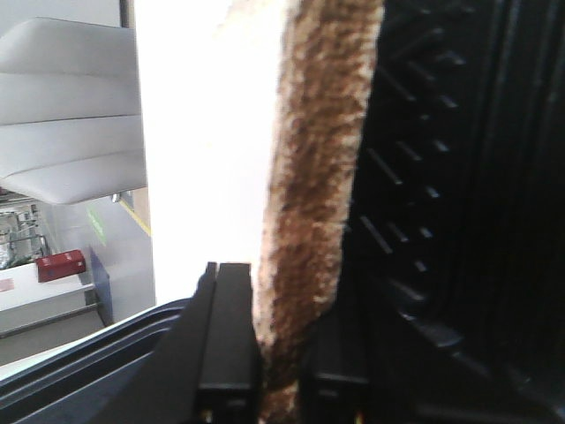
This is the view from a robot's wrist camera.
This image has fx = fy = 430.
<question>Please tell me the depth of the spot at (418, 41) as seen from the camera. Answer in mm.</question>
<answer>116 mm</answer>
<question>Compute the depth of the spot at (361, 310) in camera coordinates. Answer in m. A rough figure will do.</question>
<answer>0.09 m</answer>
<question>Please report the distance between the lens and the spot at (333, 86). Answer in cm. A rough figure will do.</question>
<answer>7 cm</answer>
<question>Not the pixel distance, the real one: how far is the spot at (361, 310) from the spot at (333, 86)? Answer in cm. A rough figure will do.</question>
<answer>5 cm</answer>
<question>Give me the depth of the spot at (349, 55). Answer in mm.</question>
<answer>71 mm</answer>
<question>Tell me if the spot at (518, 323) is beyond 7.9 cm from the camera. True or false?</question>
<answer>true</answer>
